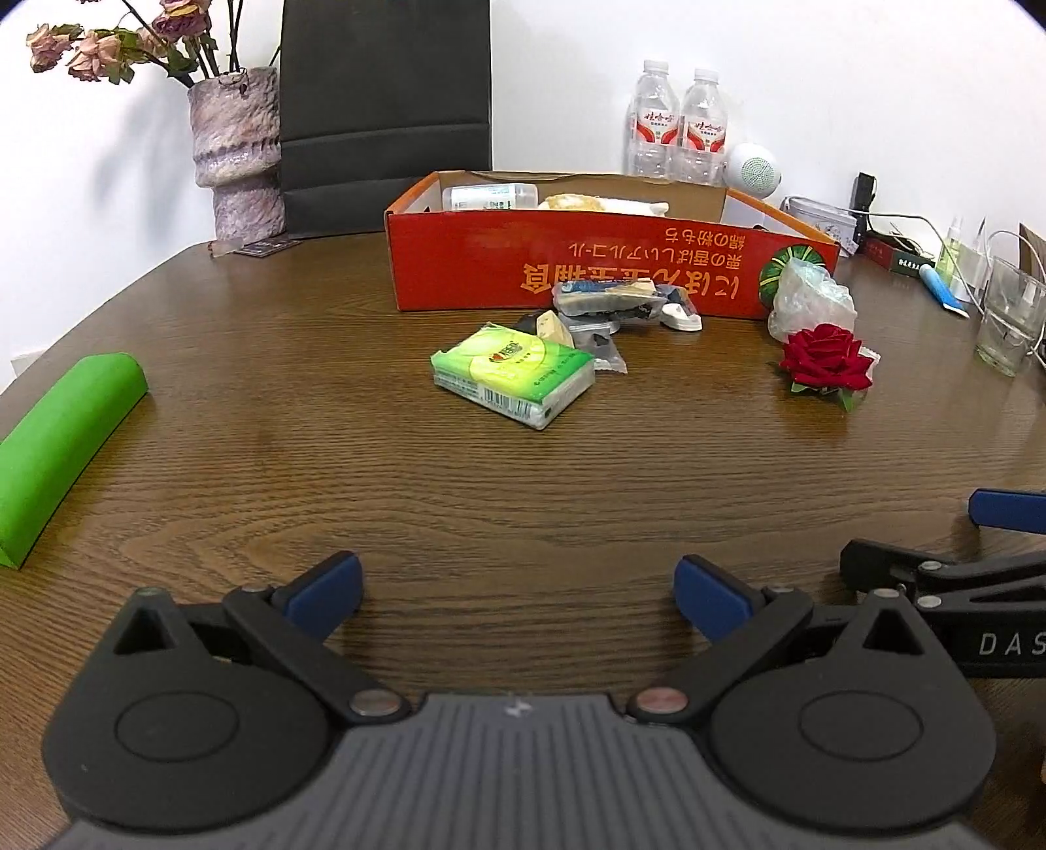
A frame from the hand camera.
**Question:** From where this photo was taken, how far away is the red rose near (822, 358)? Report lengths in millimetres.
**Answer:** 239 millimetres.

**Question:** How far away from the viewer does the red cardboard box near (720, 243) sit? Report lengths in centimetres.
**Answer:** 29 centimetres.

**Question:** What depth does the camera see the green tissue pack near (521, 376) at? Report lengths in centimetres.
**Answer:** 22 centimetres.

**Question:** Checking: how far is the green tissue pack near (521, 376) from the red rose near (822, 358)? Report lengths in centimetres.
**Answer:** 17 centimetres.

